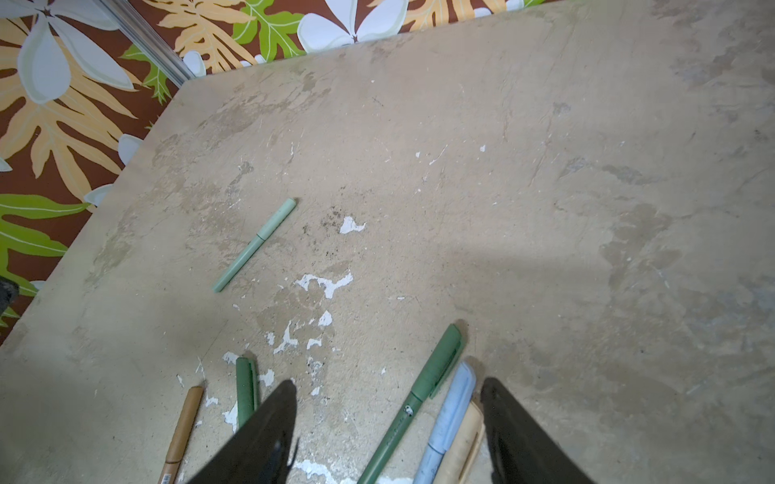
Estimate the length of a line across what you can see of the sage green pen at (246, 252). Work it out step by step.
Physical span ≈ 13.8 cm
Opposite edges: (214, 290), (294, 199)
Span in the image = √((294 − 214)² + (290 − 199)²) = 121 px
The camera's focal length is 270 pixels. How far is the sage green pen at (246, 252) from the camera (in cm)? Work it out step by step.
Depth = focal length × physical span / span in the image = 270 × 13.8 / 121 = 30.8 cm
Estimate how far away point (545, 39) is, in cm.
33.0
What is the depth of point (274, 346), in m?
0.27
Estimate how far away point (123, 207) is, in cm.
48.9
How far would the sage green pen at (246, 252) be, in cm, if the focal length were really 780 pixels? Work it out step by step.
Depth = focal length × physical span / span in the image = 780 × 13.8 / 121 = 89.0 cm
